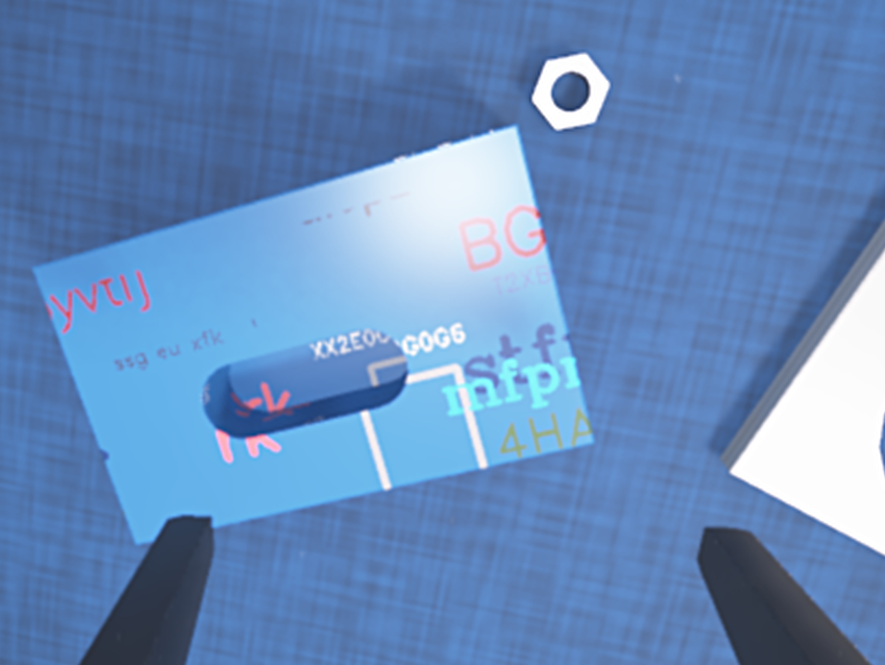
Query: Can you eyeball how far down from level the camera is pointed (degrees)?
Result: 77°
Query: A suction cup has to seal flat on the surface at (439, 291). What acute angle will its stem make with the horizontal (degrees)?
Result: 90°
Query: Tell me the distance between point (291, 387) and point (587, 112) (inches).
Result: 3 in
